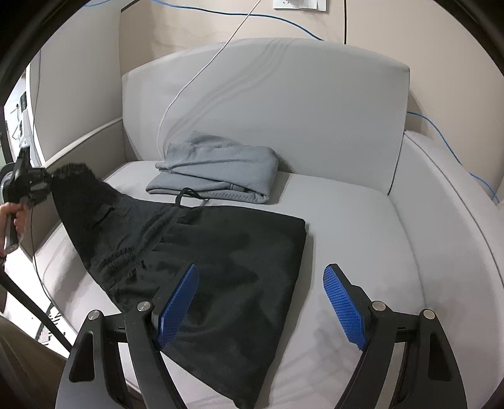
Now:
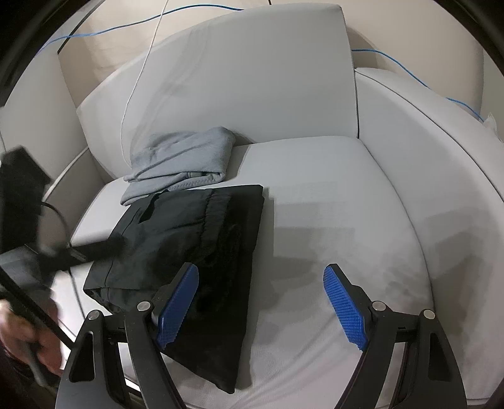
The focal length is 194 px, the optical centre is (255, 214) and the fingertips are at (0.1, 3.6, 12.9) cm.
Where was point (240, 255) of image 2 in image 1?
[280, 284]
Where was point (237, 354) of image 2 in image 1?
[261, 375]
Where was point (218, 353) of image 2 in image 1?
[240, 371]
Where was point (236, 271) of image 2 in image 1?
[275, 298]
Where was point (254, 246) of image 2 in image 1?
[295, 280]
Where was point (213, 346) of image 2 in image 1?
[238, 364]
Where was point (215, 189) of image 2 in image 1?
[260, 211]
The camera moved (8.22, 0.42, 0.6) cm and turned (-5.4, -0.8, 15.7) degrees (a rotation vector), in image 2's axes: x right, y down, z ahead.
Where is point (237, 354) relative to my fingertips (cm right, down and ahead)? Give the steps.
Match in image 1: (261, 375)
Lens distortion: too large to triangulate
Depth by eye ≈ 18.3 cm
Right of the camera ≈ -2.2 cm
Down from the camera ≈ 16.4 cm
From the fingertips = (right, down, depth) - fingertips = (-2.2, 16.4, 18.3) - (0.1, 3.6, 12.9) = (-2.3, 12.8, 5.4) cm
Between the fingers? no
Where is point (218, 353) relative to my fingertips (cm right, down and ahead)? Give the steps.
Match in image 1: (240, 371)
Lens distortion: too large to triangulate
Depth by eye ≈ 18.0 cm
Right of the camera ≈ -4.4 cm
Down from the camera ≈ 16.2 cm
From the fingertips = (right, down, depth) - fingertips = (-4.4, 16.2, 18.0) - (0.1, 3.6, 12.9) = (-4.5, 12.6, 5.1) cm
Between the fingers? no
